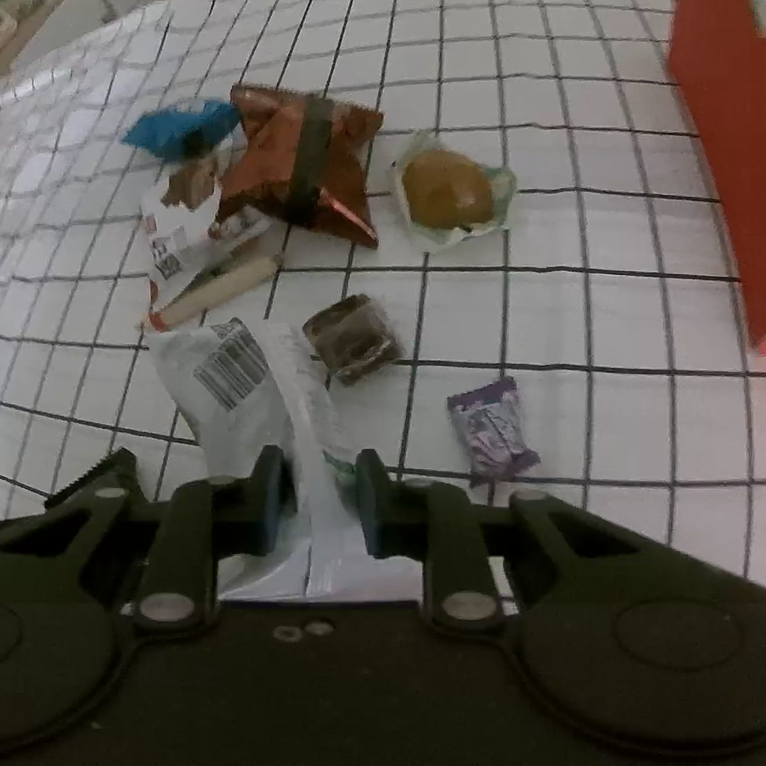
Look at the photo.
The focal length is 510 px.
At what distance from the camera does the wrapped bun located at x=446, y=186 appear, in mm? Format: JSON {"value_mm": 222}
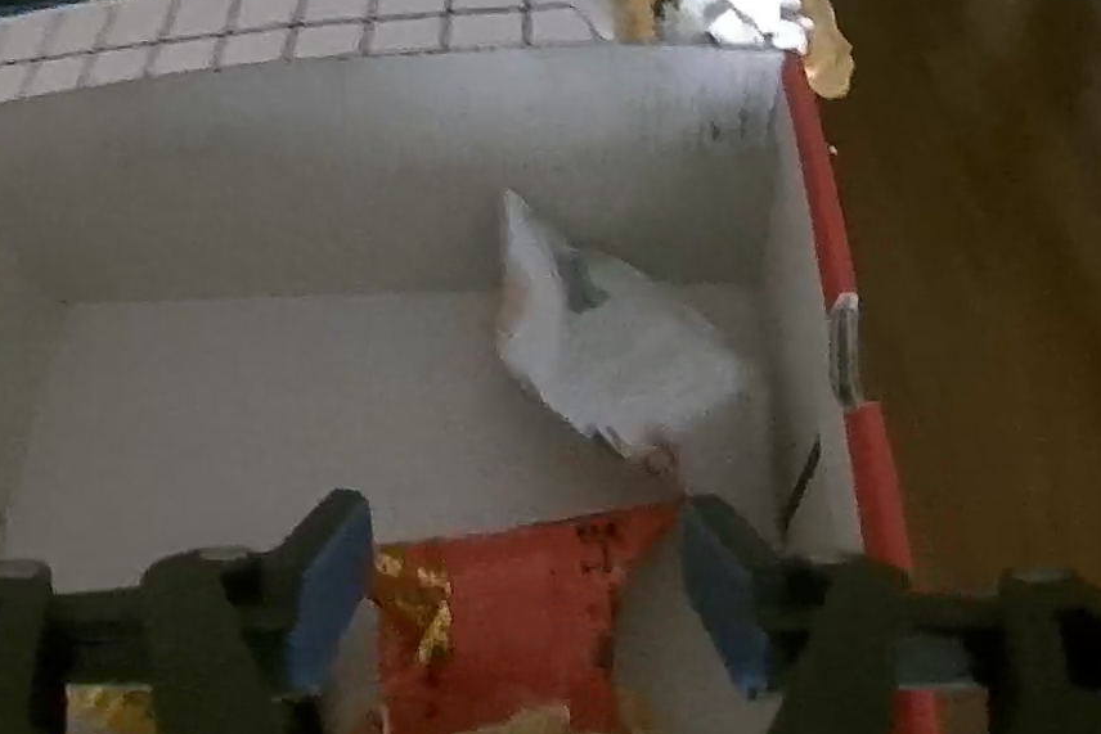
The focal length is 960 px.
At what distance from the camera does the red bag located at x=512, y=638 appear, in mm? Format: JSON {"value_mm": 210}
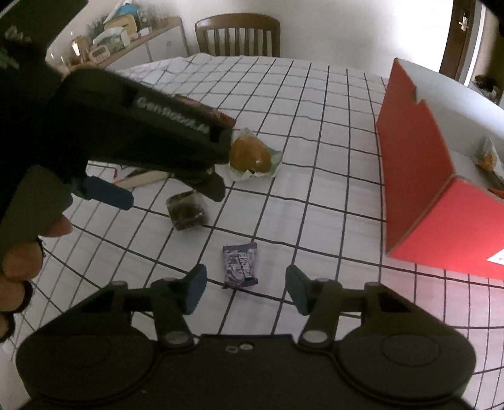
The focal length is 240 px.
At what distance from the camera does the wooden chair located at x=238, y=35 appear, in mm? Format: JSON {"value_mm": 855}
